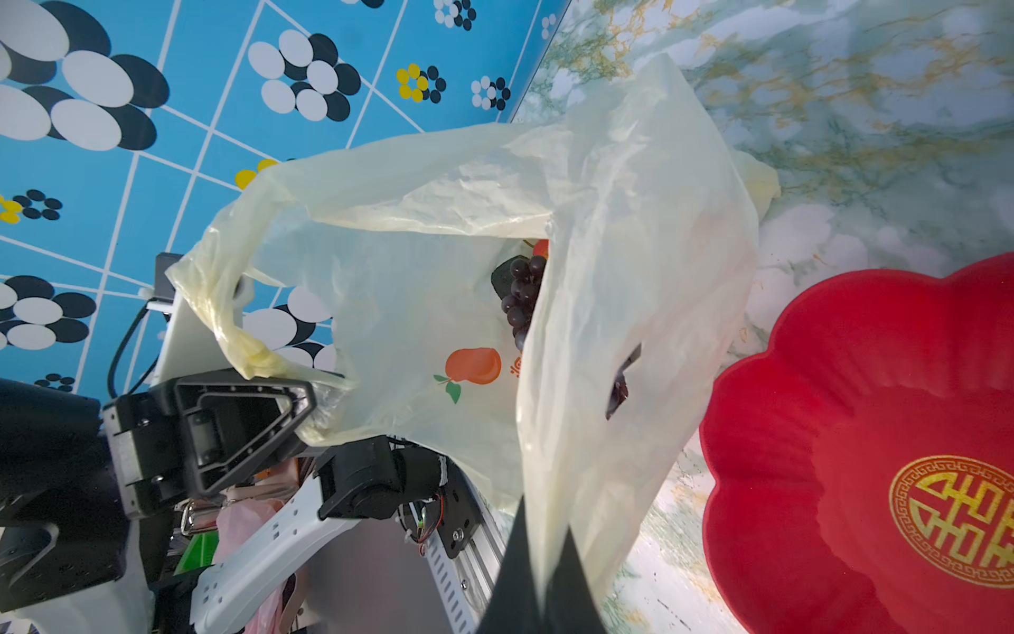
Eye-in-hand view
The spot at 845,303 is 44mm above the table.
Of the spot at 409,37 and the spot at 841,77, the spot at 841,77 is lower.
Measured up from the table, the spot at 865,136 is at 0mm.
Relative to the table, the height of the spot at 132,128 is 360mm.
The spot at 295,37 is 260mm above the table.
